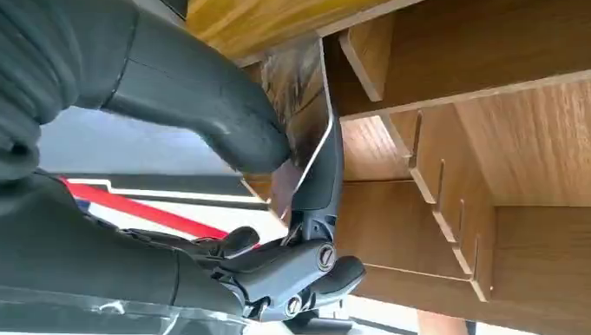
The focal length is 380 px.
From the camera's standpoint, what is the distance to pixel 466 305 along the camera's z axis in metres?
0.241

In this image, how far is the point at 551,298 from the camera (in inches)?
8.54

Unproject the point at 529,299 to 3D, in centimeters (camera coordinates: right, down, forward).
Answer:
(14.1, 8.0, 22.3)

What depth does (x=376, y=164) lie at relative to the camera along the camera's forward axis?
265 millimetres

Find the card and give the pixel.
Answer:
(299, 123)

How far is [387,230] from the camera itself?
26.3 centimetres

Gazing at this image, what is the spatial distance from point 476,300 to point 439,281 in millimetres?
26

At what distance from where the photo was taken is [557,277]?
0.720 feet

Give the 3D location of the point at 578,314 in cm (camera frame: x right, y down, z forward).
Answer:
(15.9, 8.3, 20.7)

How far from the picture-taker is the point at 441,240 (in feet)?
0.790

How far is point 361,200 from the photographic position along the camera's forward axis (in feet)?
0.931

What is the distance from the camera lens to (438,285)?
0.836 ft
